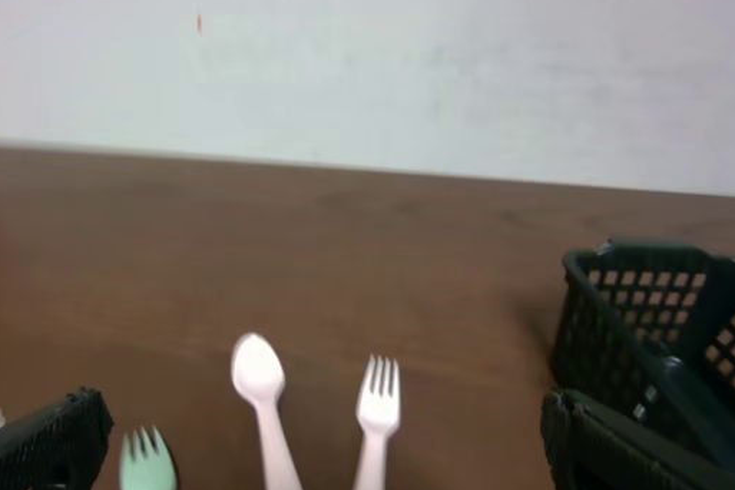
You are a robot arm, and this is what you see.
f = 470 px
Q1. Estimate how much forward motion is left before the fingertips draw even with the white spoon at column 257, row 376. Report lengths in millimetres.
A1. 166mm ahead.

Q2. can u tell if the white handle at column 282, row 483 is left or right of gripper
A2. That's left.

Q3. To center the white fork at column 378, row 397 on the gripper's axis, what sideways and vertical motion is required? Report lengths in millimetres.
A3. To center the white fork at column 378, row 397 on the tool axis, the gripper moves 38mm to the right and 145mm down.

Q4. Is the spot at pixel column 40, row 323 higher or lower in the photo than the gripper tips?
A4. In the photo, the spot at pixel column 40, row 323 appears higher than the gripper tips.

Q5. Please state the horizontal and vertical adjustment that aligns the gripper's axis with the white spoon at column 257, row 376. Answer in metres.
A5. Move the gripper 0.041m to the left and 0.135m down.

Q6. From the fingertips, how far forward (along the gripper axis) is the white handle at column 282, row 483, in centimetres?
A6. About 9.4cm.

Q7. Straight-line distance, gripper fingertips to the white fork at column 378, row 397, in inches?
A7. 8.5in, roughly.

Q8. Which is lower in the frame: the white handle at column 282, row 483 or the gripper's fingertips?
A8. The white handle at column 282, row 483 is lower in the frame.

